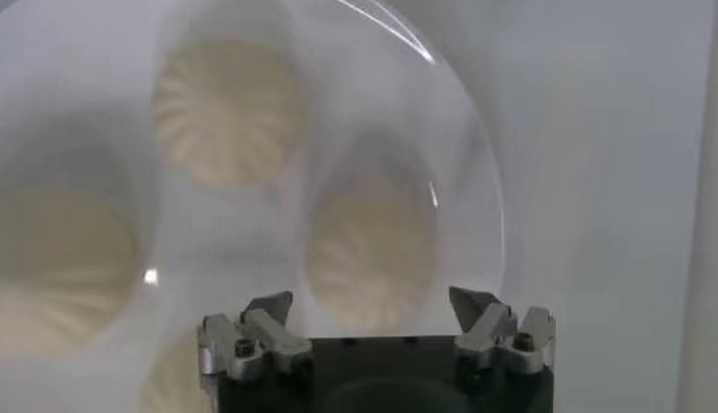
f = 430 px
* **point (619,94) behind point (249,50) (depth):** 63 millimetres
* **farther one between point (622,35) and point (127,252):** point (622,35)
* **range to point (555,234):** 302 millimetres
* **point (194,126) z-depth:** 243 millimetres
